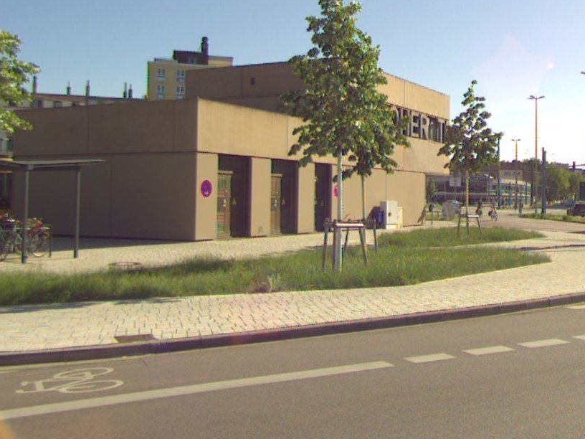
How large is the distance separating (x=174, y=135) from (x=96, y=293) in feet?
43.9

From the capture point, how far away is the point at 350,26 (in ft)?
44.9

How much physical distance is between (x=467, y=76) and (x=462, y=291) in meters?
16.8

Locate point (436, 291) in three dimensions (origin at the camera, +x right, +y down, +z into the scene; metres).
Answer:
(2.08, 1.01, 10.06)

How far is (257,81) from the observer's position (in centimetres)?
3385

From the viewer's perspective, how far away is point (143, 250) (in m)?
20.4

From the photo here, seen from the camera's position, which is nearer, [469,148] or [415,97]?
[469,148]

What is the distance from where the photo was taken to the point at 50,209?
2788 cm

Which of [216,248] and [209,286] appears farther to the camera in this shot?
[216,248]

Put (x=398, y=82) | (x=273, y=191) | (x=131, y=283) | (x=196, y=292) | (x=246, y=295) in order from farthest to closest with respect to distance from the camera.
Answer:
(x=398, y=82) > (x=273, y=191) > (x=131, y=283) > (x=196, y=292) > (x=246, y=295)

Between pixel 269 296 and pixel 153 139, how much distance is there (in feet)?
51.2

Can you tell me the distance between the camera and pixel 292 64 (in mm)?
14379

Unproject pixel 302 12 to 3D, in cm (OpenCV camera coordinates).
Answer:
(20, -387, 1374)

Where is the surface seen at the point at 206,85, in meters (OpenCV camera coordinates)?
(-4.11, -6.34, 35.65)

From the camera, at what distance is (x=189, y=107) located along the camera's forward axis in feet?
79.0

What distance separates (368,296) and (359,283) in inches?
69.3

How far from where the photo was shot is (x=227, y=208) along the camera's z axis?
26166 millimetres

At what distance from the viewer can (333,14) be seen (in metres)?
13.7

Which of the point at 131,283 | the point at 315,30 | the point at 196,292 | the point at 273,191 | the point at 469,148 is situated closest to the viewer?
the point at 196,292

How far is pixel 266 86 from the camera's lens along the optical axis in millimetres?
33557

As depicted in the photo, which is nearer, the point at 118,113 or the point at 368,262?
the point at 368,262

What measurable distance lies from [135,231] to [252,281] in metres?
14.2

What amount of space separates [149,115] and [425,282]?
15.8 meters
